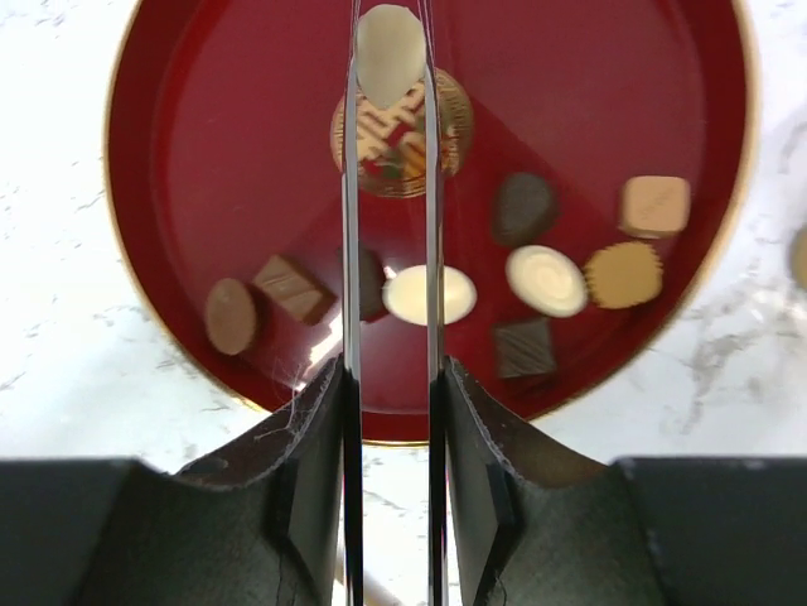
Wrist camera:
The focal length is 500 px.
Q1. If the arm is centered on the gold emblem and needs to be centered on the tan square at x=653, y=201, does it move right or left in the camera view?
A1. Right.

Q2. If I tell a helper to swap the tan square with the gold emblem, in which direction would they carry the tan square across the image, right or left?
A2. Left.

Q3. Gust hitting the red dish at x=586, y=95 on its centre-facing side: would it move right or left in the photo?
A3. Right.

